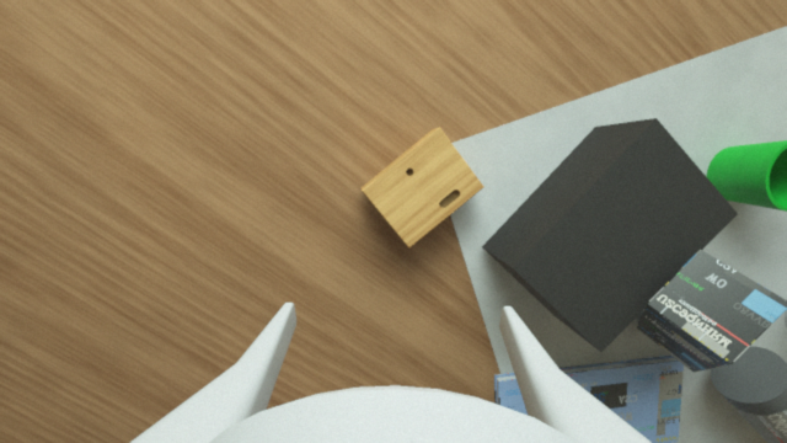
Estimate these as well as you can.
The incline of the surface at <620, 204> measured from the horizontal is 0 deg.
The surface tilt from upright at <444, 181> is 90 deg.
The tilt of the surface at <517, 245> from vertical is 0 deg.
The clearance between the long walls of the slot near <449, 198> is 0.6 cm.
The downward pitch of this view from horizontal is 79 deg.
